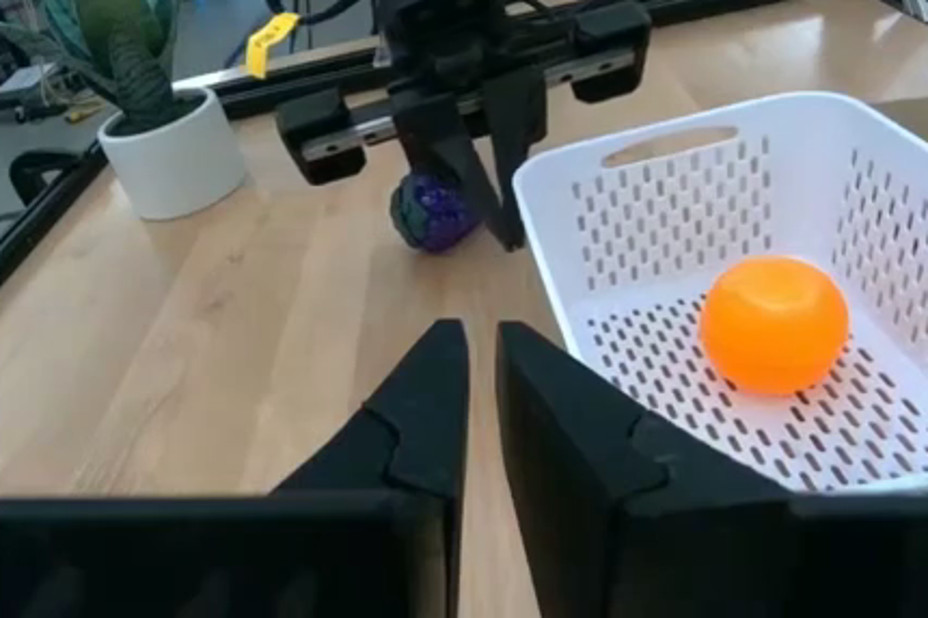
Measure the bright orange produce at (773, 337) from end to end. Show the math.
Actual span ≈ 5.3 cm
Edge pixels: (773, 258), (773, 394)
Span in the image = 394 - 258 = 136 px
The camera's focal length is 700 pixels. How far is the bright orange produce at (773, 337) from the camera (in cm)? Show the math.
Distance from the camera = focal length * actual span / span in the image = 700 * 5.3 / 136 = 27.3 cm
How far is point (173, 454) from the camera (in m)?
0.338
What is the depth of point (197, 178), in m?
0.542
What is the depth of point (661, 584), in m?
0.052
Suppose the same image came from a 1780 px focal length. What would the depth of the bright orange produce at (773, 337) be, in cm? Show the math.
Distance from the camera = focal length * actual span / span in the image = 1780 * 5.3 / 136 = 69.4 cm
